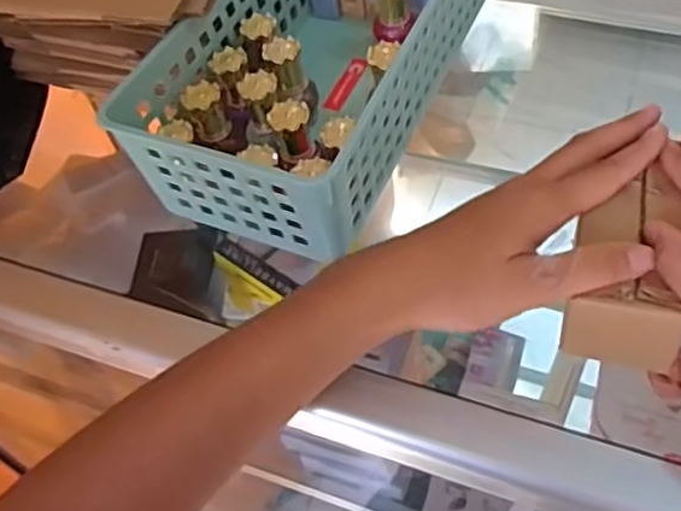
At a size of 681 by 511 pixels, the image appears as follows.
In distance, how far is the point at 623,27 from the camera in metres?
1.77

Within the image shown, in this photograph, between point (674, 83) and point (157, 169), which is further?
point (674, 83)

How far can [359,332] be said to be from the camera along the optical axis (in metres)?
0.32

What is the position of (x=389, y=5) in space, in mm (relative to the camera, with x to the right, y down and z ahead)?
(32, -159, 455)

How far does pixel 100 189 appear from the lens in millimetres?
744

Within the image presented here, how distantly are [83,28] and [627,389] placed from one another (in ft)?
1.48

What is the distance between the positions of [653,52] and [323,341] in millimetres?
1730

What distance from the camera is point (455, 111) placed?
190.1 centimetres

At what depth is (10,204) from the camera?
2.482 feet

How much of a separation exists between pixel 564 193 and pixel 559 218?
1.4 centimetres

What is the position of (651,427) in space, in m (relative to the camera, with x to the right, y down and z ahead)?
(0.223, 0.121, 0.539)

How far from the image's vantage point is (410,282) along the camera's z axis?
32.5 cm

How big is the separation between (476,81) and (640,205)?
160.7cm

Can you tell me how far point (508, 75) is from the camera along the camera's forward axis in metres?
1.87

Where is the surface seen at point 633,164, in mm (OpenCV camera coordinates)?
(138, -43, 341)

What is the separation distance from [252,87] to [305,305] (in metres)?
0.15

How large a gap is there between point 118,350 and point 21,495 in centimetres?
9.6

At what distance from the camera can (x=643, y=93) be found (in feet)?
5.89

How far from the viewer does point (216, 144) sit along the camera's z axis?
1.432ft
